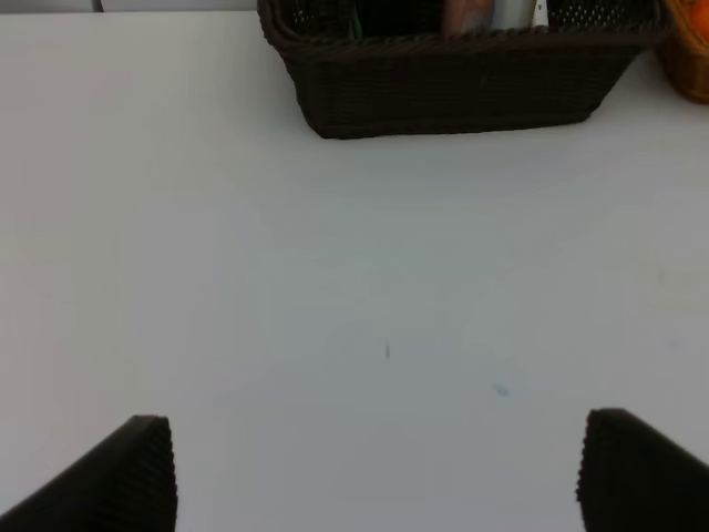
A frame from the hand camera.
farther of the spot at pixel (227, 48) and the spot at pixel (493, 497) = spot at pixel (227, 48)
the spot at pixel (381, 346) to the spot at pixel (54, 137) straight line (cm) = 30
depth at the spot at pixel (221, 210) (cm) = 48
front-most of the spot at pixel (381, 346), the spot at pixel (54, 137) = spot at pixel (381, 346)
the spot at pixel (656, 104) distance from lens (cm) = 57
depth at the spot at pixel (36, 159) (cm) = 50
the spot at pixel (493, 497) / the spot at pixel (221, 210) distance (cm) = 27
